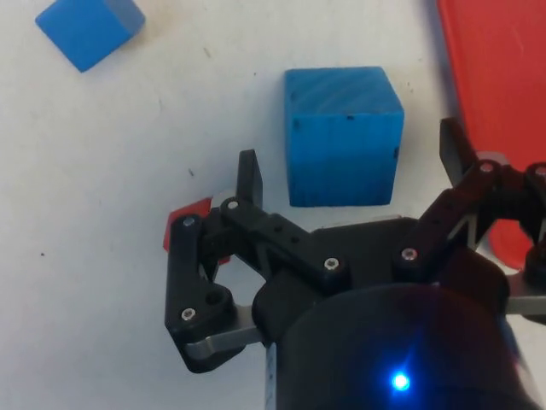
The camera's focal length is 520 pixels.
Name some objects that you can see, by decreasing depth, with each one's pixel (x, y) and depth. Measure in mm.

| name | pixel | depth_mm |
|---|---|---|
| red block | [202, 207] | 299 |
| red plastic tray | [496, 49] | 255 |
| blue wooden cube | [344, 126] | 223 |
| blue wooden cube | [86, 32] | 218 |

